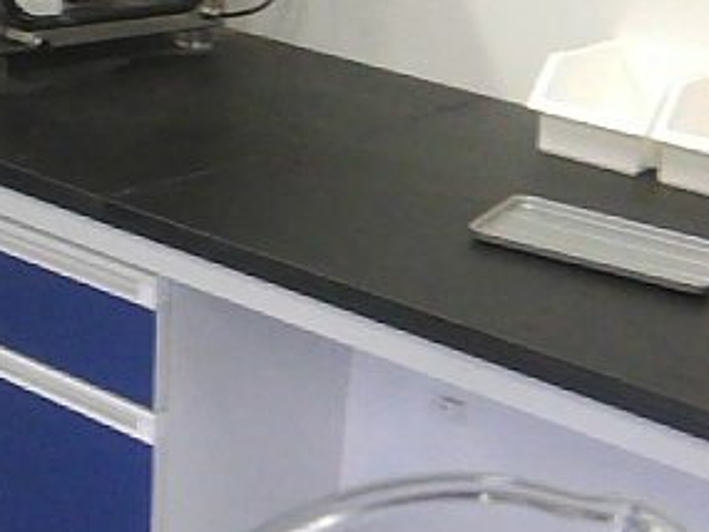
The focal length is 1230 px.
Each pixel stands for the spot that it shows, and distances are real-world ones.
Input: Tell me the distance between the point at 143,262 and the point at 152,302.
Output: 4.4 cm
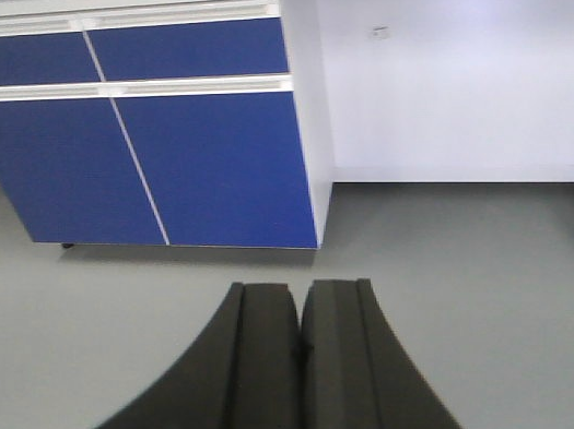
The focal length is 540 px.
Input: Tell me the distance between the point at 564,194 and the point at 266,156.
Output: 82.7 cm
